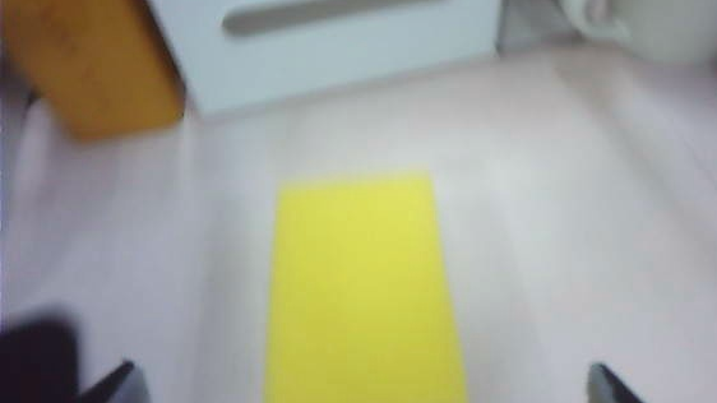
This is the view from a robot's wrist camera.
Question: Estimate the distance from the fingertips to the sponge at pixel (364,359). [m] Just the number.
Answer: 0.112

